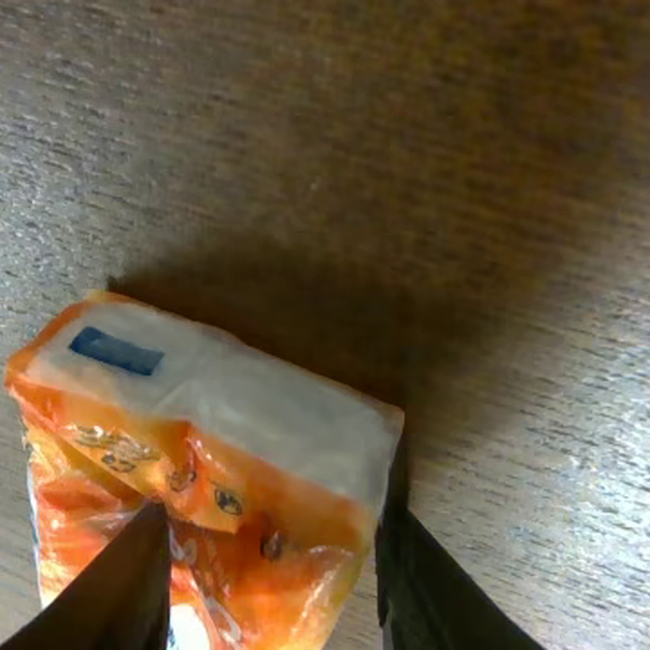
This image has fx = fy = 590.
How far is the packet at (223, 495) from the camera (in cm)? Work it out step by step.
Real size ≈ 5.3 cm
Opposite edges: (28, 433), (371, 543)
Size in pixels = sqrt((371 - 28)^2 + (543 - 433)^2) = 360 px
Distance = focal length * real size / size in pixels = 590 * 5.3 / 360 = 8.7 cm
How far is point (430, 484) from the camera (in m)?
0.092
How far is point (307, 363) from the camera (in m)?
0.088
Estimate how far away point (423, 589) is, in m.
0.067
